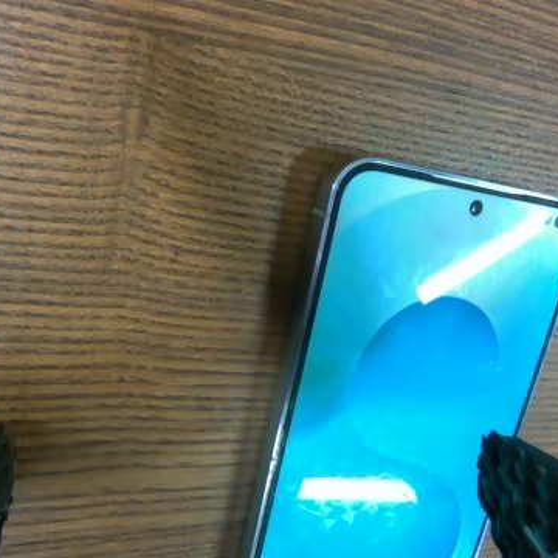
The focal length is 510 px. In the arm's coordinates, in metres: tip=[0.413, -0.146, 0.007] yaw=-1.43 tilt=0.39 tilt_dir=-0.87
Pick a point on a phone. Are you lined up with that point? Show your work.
Phone: pixel (445, 258)
Going straight down, the gripper lands at: (223, 411)
Offset right in the picture ~ 0.048 m
Offset up in the picture ~ 0.035 m
Picture right, in the arm's axes = (cos(yaw), sin(yaw)) = (cos(-1.43), sin(-1.43)) = (0.140, -0.990)
Picture up, in the arm's axes = (-sin(yaw), cos(yaw)) = (0.990, 0.140)
Move = offset right * picture right + offset up * picture up = 0.048 * (0.140, -0.990) + 0.035 * (0.990, 0.140) = (0.041, -0.043) m
Goal = tip + move = (0.413, -0.146) + (0.041, -0.043) = (0.454, -0.189) m
Distance to move = sqrt(0.041**2 + (-0.043)**2) = 0.059 m
Lined up (within 0.02 m)? 0.059 >= 0.02, so no
